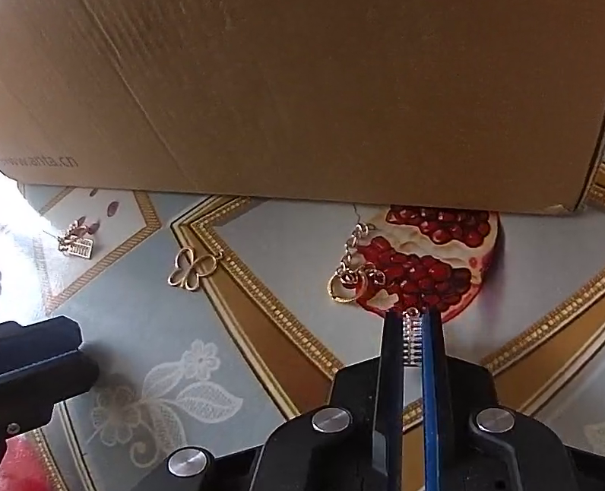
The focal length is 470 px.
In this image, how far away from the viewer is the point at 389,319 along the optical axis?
4.64 inches

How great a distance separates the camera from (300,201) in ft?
0.56

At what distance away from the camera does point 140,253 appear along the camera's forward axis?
183mm

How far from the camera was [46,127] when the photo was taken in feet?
0.57

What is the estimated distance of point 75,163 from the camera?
0.20 m

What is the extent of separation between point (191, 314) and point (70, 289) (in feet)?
0.23

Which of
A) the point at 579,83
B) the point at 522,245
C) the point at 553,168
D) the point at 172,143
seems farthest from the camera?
the point at 172,143

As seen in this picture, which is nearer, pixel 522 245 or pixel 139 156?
pixel 522 245

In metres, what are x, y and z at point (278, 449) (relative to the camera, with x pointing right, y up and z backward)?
(-0.006, -0.036, -0.077)

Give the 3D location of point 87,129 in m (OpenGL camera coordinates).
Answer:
(-0.087, 0.043, -0.167)

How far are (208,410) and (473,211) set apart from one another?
0.11m

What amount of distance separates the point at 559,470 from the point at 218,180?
14.6 centimetres

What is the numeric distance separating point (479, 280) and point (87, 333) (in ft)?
0.49

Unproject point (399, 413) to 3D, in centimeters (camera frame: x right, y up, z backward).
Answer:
(1.8, -3.4, -8.7)

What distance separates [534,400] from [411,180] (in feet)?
0.25

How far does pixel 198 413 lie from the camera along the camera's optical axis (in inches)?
5.58

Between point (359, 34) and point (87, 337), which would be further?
point (87, 337)

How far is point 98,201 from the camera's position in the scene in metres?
0.21

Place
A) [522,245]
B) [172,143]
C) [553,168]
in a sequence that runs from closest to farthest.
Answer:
[553,168] → [522,245] → [172,143]

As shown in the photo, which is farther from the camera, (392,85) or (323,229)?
(323,229)

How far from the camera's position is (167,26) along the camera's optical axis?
0.360 ft

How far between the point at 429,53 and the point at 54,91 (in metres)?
0.14

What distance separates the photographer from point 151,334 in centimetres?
16.2
